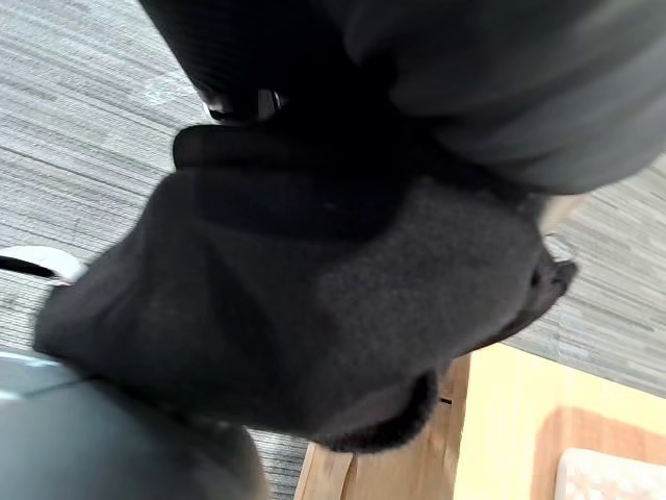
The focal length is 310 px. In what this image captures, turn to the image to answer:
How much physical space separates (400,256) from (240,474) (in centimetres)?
6.6

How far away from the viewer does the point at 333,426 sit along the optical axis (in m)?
0.065

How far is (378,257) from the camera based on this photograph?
6.4cm

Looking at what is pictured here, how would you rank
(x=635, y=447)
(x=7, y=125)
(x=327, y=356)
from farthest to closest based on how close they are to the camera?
(x=7, y=125) > (x=635, y=447) > (x=327, y=356)

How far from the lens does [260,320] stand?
0.065 meters

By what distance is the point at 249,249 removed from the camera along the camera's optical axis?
0.066 metres

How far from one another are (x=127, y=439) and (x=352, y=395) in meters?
0.050

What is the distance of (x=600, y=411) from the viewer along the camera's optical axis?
0.222 m

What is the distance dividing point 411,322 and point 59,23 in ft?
3.181

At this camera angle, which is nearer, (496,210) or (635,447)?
(496,210)

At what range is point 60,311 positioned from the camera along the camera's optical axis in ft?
0.256

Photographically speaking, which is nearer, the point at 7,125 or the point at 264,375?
the point at 264,375

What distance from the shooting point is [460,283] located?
0.212 feet

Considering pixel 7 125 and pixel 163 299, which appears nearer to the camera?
pixel 163 299

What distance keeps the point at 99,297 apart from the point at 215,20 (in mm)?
66

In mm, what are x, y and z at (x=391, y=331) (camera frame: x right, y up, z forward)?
(10, -14, 63)

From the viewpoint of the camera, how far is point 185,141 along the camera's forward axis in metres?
0.072

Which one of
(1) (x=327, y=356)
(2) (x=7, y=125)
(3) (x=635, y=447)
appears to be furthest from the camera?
(2) (x=7, y=125)

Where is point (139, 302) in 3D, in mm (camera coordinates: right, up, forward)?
(-44, -9, 69)

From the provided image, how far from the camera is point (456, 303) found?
0.065 m

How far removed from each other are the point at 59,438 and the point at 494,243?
9.8 centimetres

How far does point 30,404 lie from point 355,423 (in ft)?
0.229

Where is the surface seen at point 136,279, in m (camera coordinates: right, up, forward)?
(-0.046, -0.004, 0.070)
